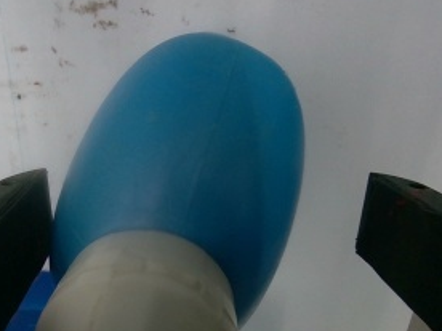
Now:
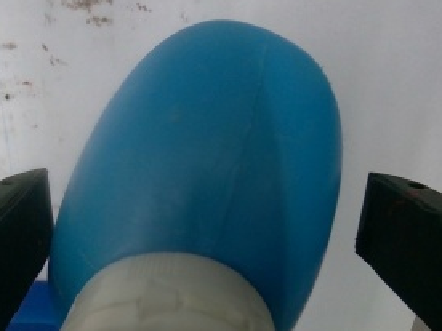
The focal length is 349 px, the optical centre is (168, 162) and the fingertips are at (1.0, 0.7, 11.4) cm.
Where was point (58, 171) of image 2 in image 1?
[64, 165]
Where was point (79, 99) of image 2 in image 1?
[86, 99]
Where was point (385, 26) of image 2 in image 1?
[379, 27]
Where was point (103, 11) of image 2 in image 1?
[108, 16]
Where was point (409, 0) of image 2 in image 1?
[402, 2]
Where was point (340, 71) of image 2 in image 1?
[335, 71]
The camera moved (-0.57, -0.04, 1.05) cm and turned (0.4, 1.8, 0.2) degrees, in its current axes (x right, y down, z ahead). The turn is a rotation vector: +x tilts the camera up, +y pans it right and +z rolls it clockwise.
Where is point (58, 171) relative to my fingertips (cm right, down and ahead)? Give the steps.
Same point in image 1: (64, 165)
Lens distortion: small
Corrected for the turn = (64, 165) rotated by (-0.4, -1.8, -0.2) degrees = (52, 168)
Shift in x = 52 - 58 = -6 px, too small to triangulate
Estimated depth ~ 23.7 cm
Right of the camera = (x - centre x) * depth / focal length = (58 - 168) * 23.7 / 349 = -7.5 cm
Down from the camera = (y - centre y) * depth / focal length = (171 - 162) * 23.7 / 349 = 0.6 cm
Offset = (right, down, depth) - fingertips = (-7.5, 0.6, 23.7) - (1.0, 0.7, 11.4) = (-8.5, -0.1, 12.3) cm
Would closing now pinch that exact spot? no
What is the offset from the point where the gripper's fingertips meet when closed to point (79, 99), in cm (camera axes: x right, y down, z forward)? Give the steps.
Same point in image 1: (86, 99)
Lens distortion: small
Corrected for the turn = (86, 99) rotated by (-0.4, -1.8, -0.2) degrees = (74, 101)
Shift in x = 74 - 79 = -5 px, too small to triangulate
Estimated depth ~ 21.8 cm
Right of the camera = (x - centre x) * depth / focal length = (79 - 168) * 21.8 / 349 = -5.6 cm
Down from the camera = (y - centre y) * depth / focal length = (99 - 162) * 21.8 / 349 = -3.9 cm
Offset = (right, down, depth) - fingertips = (-5.6, -3.9, 21.8) - (1.0, 0.7, 11.4) = (-6.6, -4.6, 10.4) cm
Would closing now pinch that exact spot? no
